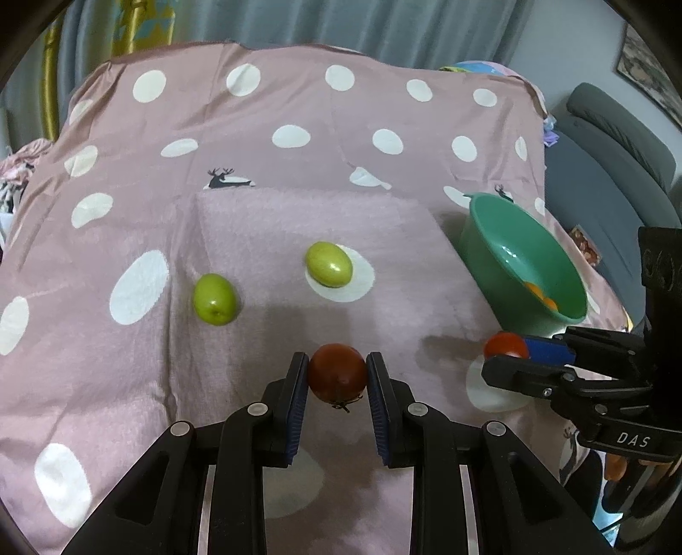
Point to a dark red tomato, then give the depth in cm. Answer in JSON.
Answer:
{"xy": [337, 372], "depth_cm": 10.6}

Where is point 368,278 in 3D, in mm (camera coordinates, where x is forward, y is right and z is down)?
(253, 29, -13)

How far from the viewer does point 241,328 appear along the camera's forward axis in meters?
0.195

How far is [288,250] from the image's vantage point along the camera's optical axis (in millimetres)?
252

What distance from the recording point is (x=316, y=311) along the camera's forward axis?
0.222 metres

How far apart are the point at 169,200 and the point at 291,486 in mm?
317

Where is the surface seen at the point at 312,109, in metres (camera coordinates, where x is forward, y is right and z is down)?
(0.422, -0.050, -0.354)

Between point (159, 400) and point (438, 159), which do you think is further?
point (438, 159)

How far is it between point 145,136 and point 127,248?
30.8 centimetres

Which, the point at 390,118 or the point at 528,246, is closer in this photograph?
the point at 528,246

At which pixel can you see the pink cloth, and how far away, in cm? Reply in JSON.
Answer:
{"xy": [264, 141], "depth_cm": 39.3}

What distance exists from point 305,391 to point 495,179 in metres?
0.645

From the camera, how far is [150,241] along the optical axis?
0.193 meters

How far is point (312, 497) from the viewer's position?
115 mm

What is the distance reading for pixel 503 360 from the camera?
0.112m

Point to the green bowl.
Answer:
(490, 239)

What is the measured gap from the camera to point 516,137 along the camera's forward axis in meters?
0.477

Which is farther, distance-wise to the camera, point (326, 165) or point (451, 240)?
point (326, 165)

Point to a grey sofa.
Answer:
[614, 141]

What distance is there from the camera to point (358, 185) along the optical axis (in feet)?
1.116

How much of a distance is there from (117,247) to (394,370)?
0.290m
